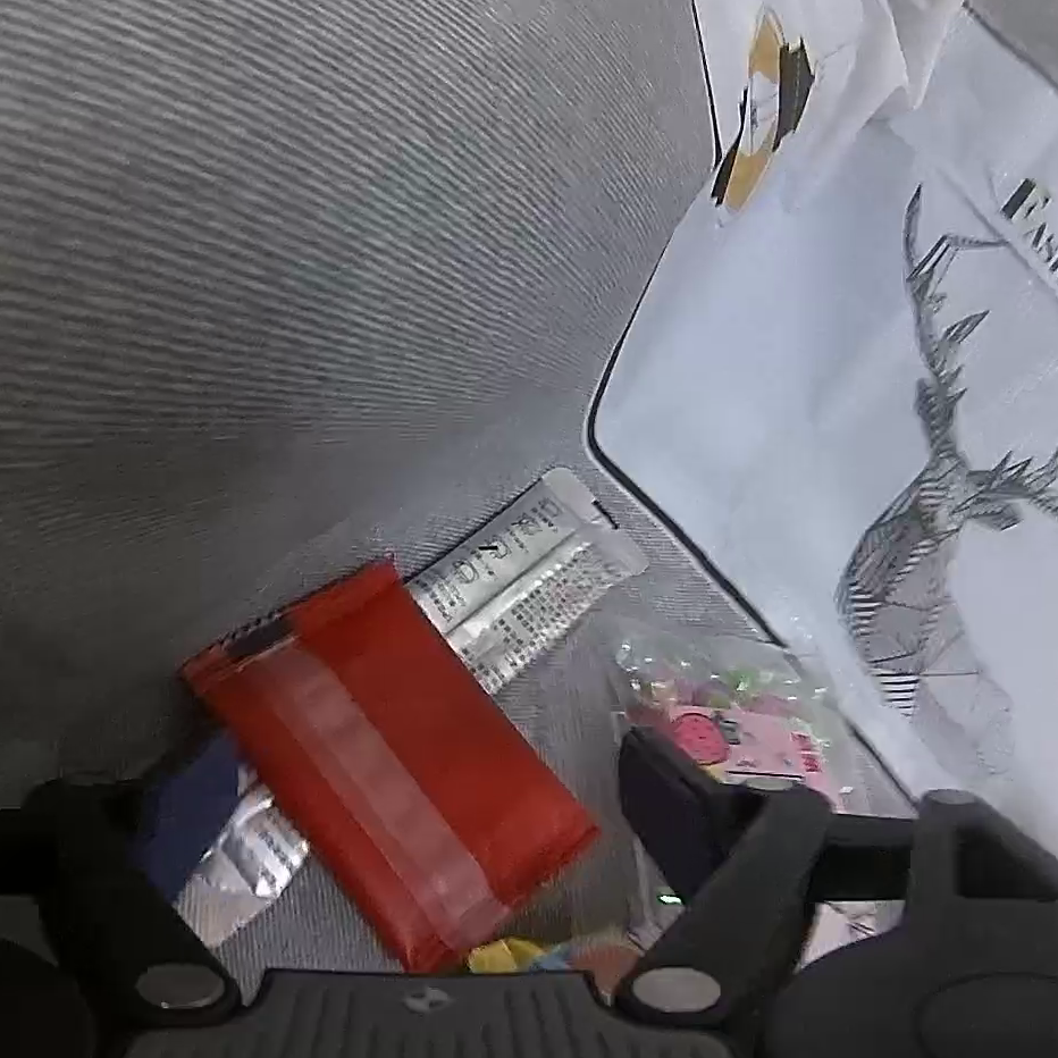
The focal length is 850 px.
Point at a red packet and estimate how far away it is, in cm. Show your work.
Position in the image: (428, 806)
Endpoints: (284, 613), (513, 912)
Span in the image = √((513 - 284)² + (912 - 613)²) = 377 px
Physical span ≈ 7.7 cm
Depth = focal length × physical span / span in the image = 850 × 7.7 / 377 = 17.4 cm
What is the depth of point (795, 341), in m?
0.315
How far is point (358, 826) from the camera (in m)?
0.156
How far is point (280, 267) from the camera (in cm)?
8.1
